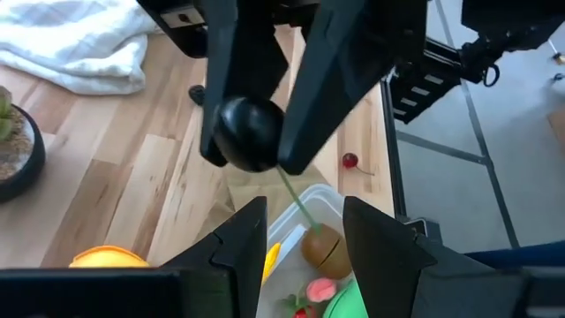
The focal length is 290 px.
Prompt: The brown kiwi near <322, 250>: how do the jaws need to move on all three axes to get there? Measure in centimeters.
Response: Right: 3 cm; down: 14 cm; forward: 17 cm

Prompt: How far is it, along the gripper's heading, from the fingertips to the thin green stem near <297, 200>? Measure in centimeters.
Response: Approximately 17 cm

